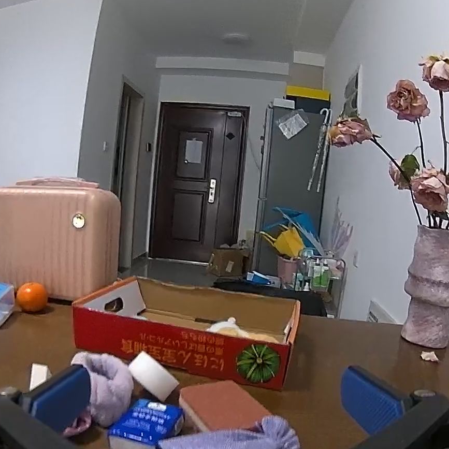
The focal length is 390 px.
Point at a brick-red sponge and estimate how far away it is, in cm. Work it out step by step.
Location: (224, 406)
Opposite edges: (182, 408), (259, 403)
Size in pixels = √((259 - 182)² + (408 - 403)²) = 77 px
Actual size ≈ 8.5 cm
Depth = focal length · actual size / size in pixels = 390 · 8.5 / 77 = 43.1 cm
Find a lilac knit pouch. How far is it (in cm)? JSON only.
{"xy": [230, 447], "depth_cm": 31.2}
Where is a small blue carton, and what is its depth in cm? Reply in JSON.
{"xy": [143, 428], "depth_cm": 35.4}
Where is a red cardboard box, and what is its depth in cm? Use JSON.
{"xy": [181, 348], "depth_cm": 52.5}
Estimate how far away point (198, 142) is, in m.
4.846
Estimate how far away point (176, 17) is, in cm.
314.0
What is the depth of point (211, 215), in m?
5.047
